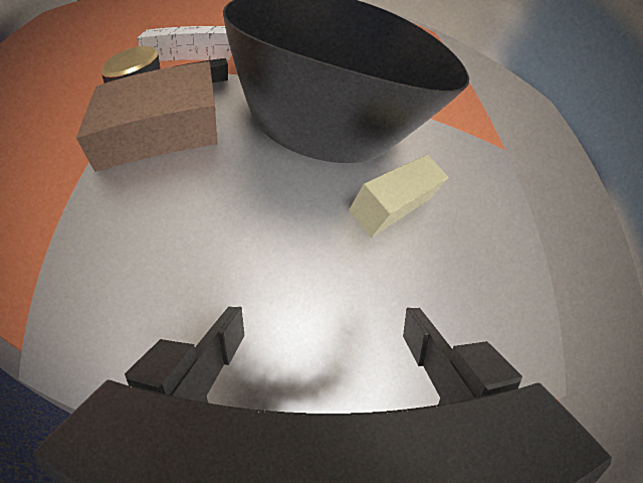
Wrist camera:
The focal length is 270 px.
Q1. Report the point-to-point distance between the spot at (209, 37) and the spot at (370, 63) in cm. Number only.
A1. 23.4

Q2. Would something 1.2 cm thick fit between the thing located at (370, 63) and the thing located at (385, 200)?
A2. yes

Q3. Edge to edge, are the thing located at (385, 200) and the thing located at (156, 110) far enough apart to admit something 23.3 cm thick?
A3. no

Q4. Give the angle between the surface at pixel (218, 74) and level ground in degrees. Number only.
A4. 90

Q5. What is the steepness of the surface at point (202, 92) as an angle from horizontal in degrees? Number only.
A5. 0

